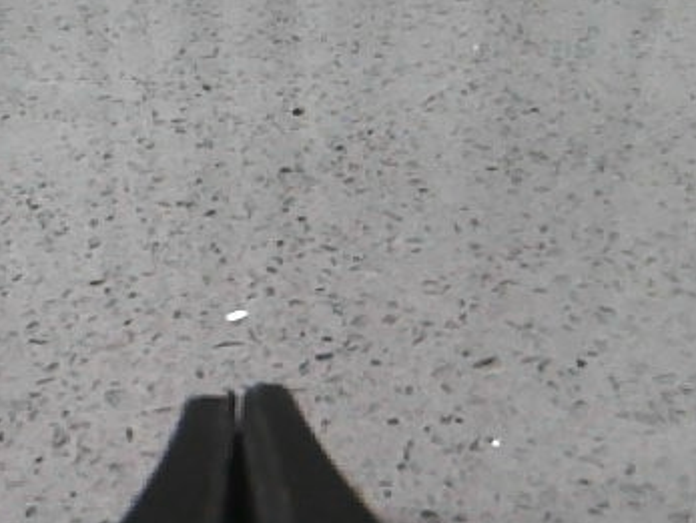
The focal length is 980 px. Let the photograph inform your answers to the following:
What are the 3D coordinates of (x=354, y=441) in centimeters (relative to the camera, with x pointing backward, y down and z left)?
(-16.5, 3.0, -0.1)

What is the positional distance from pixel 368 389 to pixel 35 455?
5.8 centimetres

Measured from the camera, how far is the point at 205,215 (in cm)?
21.0

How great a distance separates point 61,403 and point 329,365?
0.157 feet

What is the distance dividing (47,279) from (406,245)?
73 millimetres

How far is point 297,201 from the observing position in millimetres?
213

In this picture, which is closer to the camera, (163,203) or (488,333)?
(488,333)

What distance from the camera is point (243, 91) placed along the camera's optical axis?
0.813 ft

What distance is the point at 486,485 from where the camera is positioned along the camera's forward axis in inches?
6.25

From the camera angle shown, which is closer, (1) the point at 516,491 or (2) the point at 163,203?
(1) the point at 516,491

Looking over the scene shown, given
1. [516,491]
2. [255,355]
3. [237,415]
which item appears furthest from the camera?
[255,355]

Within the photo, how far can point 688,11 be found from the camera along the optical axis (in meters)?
0.272

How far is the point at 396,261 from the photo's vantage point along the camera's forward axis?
198 millimetres

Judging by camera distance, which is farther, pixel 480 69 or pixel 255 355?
pixel 480 69

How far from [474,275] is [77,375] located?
0.078 meters

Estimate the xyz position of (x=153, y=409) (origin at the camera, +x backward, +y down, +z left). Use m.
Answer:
(-0.170, 0.026, 0.034)

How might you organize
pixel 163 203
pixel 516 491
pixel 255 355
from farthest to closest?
pixel 163 203
pixel 255 355
pixel 516 491

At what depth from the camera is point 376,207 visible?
8.31 inches

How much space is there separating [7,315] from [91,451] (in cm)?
4.0

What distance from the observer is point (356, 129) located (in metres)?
0.233

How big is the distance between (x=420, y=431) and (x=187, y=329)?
0.157ft

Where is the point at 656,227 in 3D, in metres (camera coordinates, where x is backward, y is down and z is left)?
(-0.205, -0.007, -0.061)

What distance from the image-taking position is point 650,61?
0.833 feet
